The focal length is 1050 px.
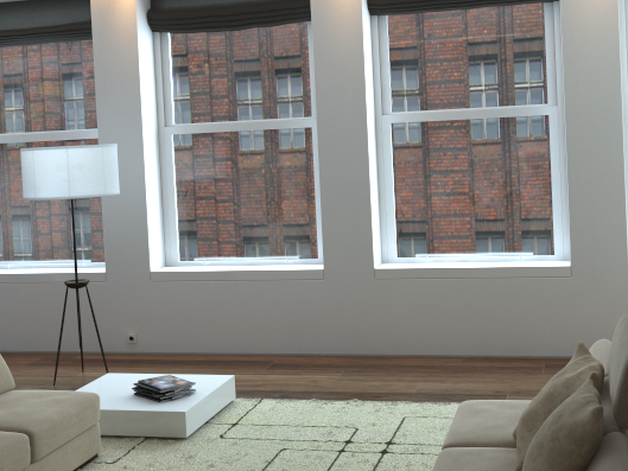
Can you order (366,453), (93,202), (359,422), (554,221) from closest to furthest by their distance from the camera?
(366,453) < (359,422) < (554,221) < (93,202)

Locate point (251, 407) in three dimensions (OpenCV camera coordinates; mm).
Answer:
(-400, 1085, 6721)

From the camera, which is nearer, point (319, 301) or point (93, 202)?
point (319, 301)

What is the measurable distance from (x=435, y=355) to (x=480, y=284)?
2.13 ft

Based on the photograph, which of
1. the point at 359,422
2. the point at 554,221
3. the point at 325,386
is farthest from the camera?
the point at 554,221

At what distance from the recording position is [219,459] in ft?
18.6

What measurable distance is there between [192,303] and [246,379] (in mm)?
1117

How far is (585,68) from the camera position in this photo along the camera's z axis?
24.8ft

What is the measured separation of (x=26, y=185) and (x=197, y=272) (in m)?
1.63

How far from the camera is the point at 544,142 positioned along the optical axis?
8010 mm

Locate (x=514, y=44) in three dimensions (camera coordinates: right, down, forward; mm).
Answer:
(1528, -1458, 8015)

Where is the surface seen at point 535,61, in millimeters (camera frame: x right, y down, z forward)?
(1682, -1326, 7991)

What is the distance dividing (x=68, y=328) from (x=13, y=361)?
51cm

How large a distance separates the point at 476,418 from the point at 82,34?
17.3ft

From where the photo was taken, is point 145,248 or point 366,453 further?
point 145,248

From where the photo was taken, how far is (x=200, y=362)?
323 inches

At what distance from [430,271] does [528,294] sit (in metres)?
0.74

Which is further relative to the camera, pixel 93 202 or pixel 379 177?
pixel 93 202

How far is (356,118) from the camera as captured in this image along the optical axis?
799 cm

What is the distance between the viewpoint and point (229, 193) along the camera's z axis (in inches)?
341

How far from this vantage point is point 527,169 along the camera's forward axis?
8.06 metres

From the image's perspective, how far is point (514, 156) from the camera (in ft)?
26.5

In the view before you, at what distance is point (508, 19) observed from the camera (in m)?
8.00
